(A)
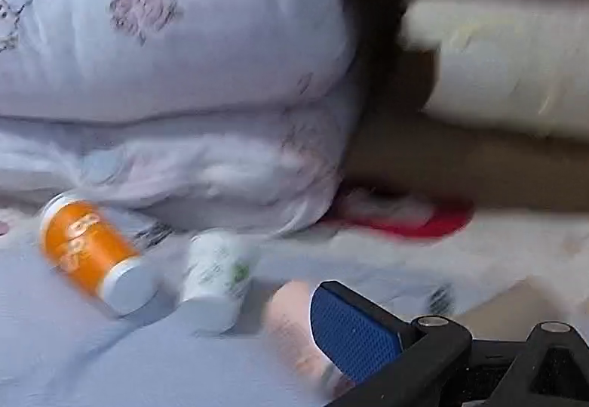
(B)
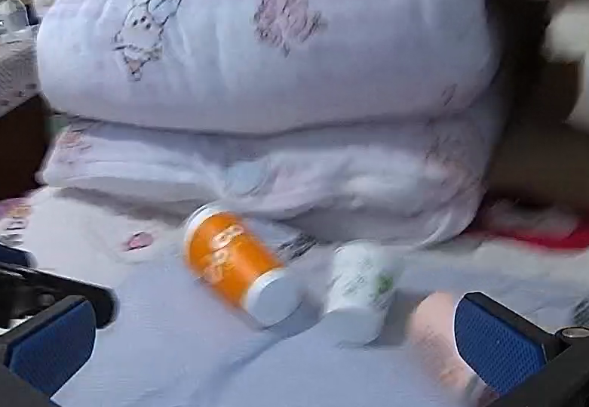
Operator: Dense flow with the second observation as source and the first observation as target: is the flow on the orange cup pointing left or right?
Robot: Left
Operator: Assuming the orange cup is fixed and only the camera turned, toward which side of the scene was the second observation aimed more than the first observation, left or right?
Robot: Left
